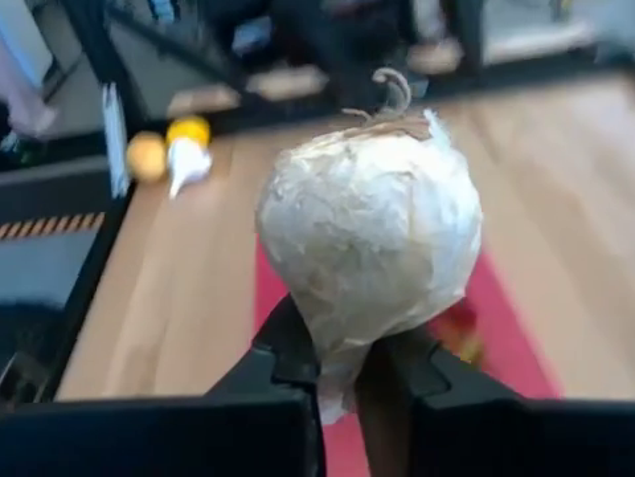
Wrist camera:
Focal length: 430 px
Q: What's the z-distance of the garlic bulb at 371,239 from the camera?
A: 76 millimetres
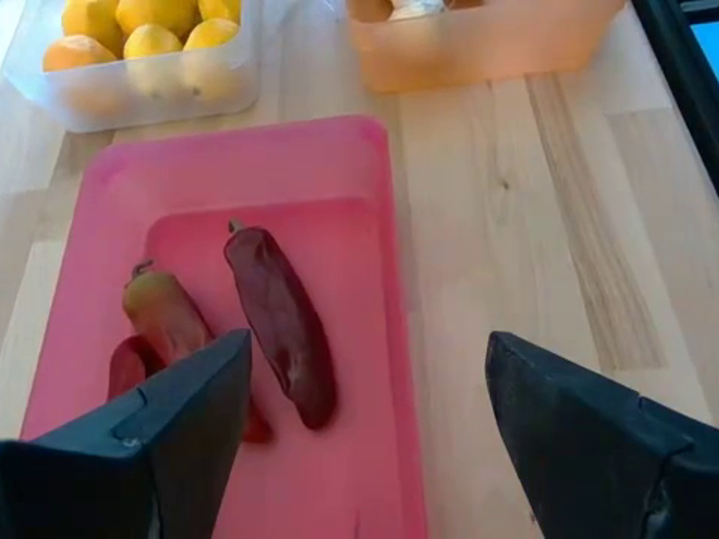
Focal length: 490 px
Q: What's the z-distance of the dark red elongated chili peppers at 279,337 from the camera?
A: 265 millimetres
